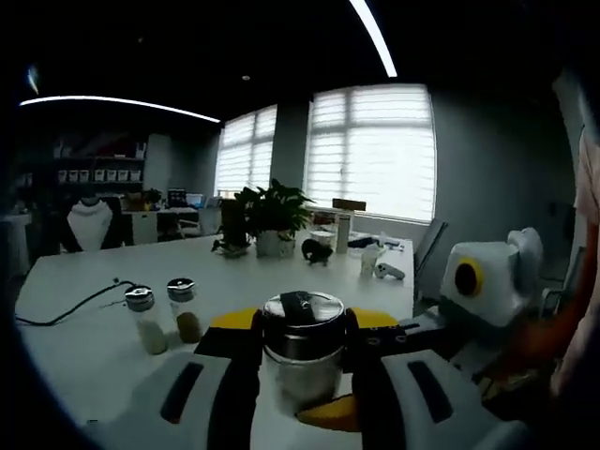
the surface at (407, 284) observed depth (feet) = 2.2
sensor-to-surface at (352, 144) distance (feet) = 7.7
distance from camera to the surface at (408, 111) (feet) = 6.2
